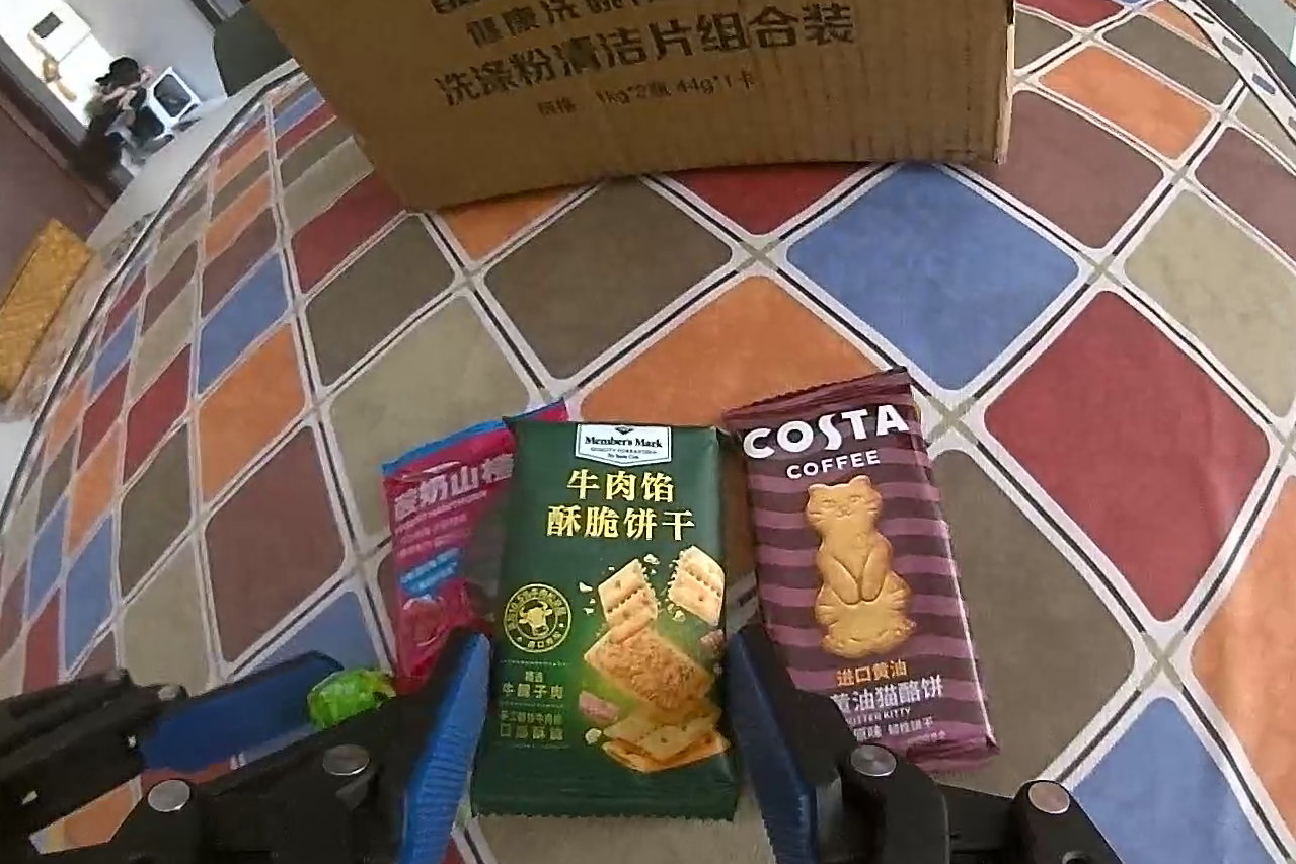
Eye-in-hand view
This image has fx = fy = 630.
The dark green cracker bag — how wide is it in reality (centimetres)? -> 4.2 centimetres
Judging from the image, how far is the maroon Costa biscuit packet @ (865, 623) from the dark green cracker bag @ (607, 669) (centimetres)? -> 4.9 centimetres
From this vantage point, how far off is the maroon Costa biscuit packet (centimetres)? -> 10.9 centimetres
